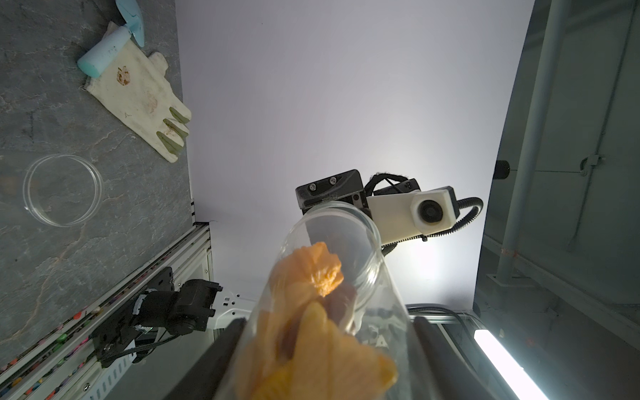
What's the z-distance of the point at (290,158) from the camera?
0.727 metres.
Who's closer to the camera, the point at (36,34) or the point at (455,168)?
The point at (36,34).
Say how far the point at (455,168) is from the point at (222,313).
0.729 metres.
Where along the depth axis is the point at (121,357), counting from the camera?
0.423 metres.
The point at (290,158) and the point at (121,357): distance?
0.542 metres.
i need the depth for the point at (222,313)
0.448 metres.
